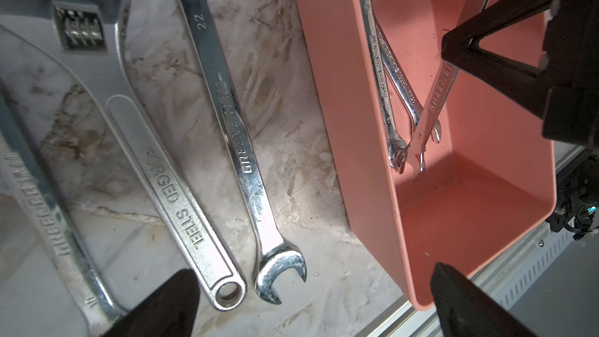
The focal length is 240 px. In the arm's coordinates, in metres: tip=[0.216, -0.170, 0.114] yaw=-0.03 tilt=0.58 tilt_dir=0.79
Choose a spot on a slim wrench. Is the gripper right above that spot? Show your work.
Slim wrench: pixel (62, 254)
Spot straight below the gripper: (262, 203)
Gap right in the image ≈ -0.118 m
Gap up in the image ≈ -0.015 m
Image right, in the arm's axes = (cos(yaw), sin(yaw)) = (cos(-0.03), sin(-0.03)) = (1.000, -0.030)
Image up, in the arm's axes = (-sin(yaw), cos(yaw)) = (0.030, 1.000)
Move = gap right × image right + gap up × image up = -0.118 × (1.000, -0.030) + (-0.015) × (0.030, 1.000) = (-0.118, -0.011) m
Target = tip + move = (0.216, -0.170) + (-0.118, -0.011) = (0.098, -0.181) m
Length of the move = √((-0.118)² + (-0.011)²) = 0.119 m
Lined up (within 0.02 m)? 0.119 ≥ 0.02, so no
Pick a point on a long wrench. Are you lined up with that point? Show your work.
Long wrench: pixel (69, 19)
Spot straight below the gripper: (262, 203)
Gap right in the image ≈ -0.102 m
Gap up in the image ≈ 0.108 m
Image right, in the arm's axes = (cos(yaw), sin(yaw)) = (cos(-0.03), sin(-0.03)) = (1.000, -0.030)
Image up, in the arm's axes = (-sin(yaw), cos(yaw)) = (0.030, 1.000)
Move = gap right × image right + gap up × image up = -0.102 × (1.000, -0.030) + 0.108 × (0.030, 1.000) = (-0.099, 0.111) m
Target = tip + move = (0.216, -0.170) + (-0.099, 0.111) = (0.117, -0.059) m
Length of the move = √((-0.099)² + 0.111²) = 0.149 m
Lined up (within 0.02 m)? 0.149 ≥ 0.02, so no
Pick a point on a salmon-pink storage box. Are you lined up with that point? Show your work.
Salmon-pink storage box: pixel (451, 219)
Spot straight below the gripper: (262, 203)
Gap right in the image ≈ 0.158 m
Gap up in the image ≈ -0.022 m
Image right, in the arm's axes = (cos(yaw), sin(yaw)) = (cos(-0.03), sin(-0.03)) = (1.000, -0.030)
Image up, in the arm's axes = (-sin(yaw), cos(yaw)) = (0.030, 1.000)
Move = gap right × image right + gap up × image up = 0.158 × (1.000, -0.030) + (-0.022) × (0.030, 1.000) = (0.157, -0.027) m
Target = tip + move = (0.216, -0.170) + (0.157, -0.027) = (0.373, -0.197) m
Length of the move = √(0.157² + (-0.027)²) = 0.159 m
Lined up (within 0.02 m)? 0.159 ≥ 0.02, so no
